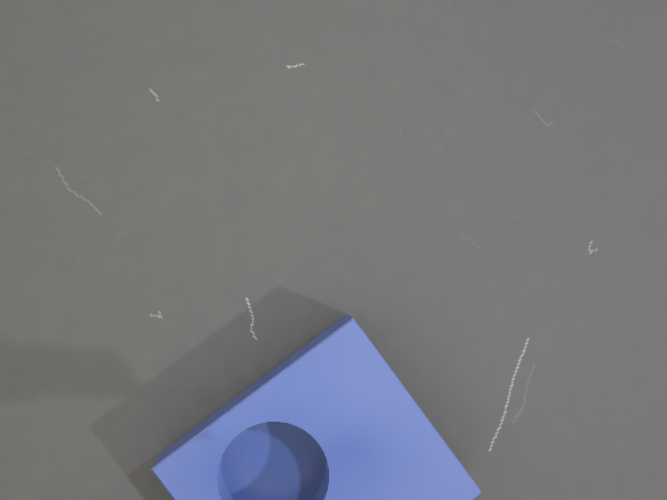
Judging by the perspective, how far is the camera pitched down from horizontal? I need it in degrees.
Approximately 85°.
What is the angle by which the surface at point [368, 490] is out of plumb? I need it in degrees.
Approximately 90°.
